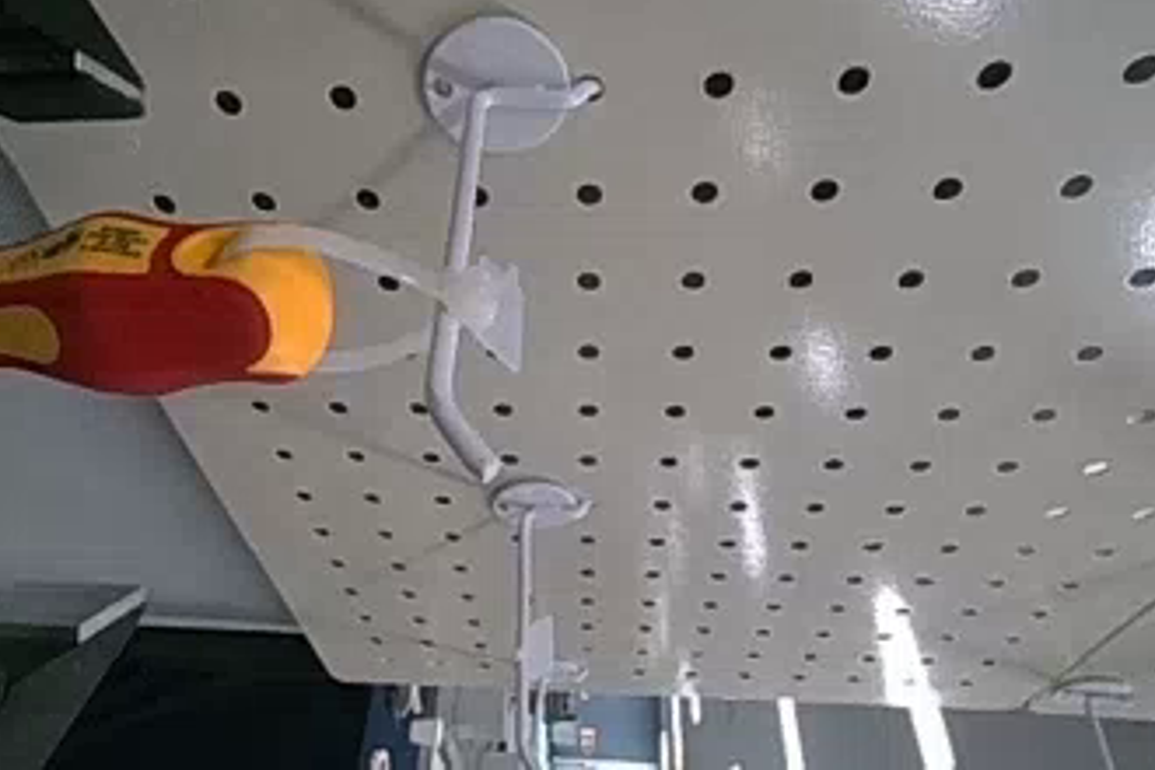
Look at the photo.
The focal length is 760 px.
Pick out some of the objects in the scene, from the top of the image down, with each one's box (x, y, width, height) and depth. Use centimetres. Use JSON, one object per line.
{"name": "white metal hook", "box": [427, 80, 175, 406], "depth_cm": 11.1}
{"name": "white metal hook", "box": [494, 480, 98, 290], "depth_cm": 29.8}
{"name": "white metal hook", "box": [1054, 676, 80, 94], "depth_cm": 38.9}

